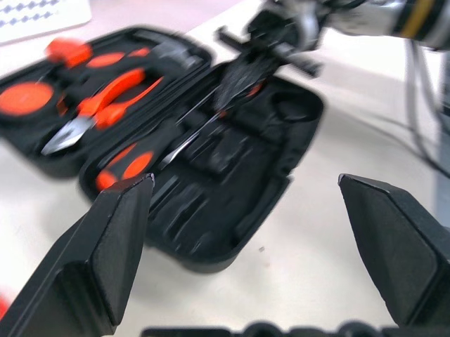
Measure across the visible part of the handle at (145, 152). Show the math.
Real size ≈ 8.9 cm
Opposite edges: (98, 187), (180, 128)
Apparent size = sqrt((180 - 98)^2 + (187 - 128)^2) = 101 px
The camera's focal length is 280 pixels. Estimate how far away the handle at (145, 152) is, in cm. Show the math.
Distance = focal length * real size / apparent size = 280 * 8.9 / 101 = 24.7 cm
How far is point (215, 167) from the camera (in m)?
0.237
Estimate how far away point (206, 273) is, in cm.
19.4
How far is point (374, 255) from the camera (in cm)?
8.1
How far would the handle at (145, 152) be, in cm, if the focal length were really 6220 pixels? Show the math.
Distance = focal length * real size / apparent size = 6220 * 8.9 / 101 = 548.1 cm
